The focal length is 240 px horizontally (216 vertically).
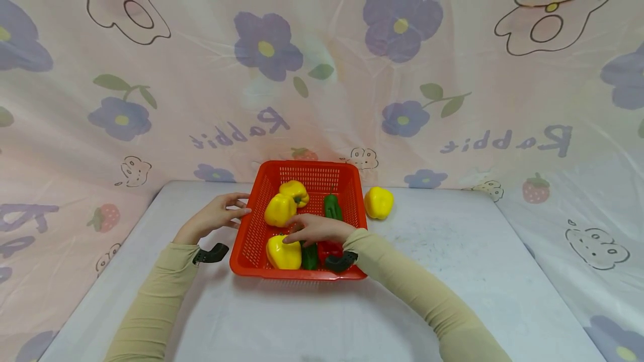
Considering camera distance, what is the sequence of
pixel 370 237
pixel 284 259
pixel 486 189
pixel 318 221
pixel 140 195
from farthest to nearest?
pixel 486 189
pixel 140 195
pixel 284 259
pixel 318 221
pixel 370 237

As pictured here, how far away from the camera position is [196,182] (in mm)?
715

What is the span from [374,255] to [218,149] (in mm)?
459

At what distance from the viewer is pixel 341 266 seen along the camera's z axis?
1.347ft

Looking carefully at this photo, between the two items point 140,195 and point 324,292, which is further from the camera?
point 140,195

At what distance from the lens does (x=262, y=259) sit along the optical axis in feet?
1.745

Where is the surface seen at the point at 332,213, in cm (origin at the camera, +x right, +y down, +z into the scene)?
(3.1, 9.6, 61.1)

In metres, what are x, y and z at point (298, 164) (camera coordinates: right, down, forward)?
(-0.061, -0.049, 0.653)

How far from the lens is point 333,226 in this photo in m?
0.426

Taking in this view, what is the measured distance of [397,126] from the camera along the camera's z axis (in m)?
0.526

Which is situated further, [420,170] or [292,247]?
[420,170]

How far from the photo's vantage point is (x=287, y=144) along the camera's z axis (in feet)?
1.957

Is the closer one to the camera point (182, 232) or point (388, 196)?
point (182, 232)

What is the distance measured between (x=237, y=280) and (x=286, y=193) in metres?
0.244

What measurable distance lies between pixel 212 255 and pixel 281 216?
0.174 metres

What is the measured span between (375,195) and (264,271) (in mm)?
343

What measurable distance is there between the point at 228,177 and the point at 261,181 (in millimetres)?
168

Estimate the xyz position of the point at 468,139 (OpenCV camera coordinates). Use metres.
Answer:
(0.343, -0.104, 0.545)

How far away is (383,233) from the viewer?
1.994ft

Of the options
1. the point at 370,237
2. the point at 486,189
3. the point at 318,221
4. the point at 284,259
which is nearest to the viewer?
the point at 370,237

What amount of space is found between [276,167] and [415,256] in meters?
0.433

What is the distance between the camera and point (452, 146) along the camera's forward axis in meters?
0.565

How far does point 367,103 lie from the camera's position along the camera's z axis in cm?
48.6
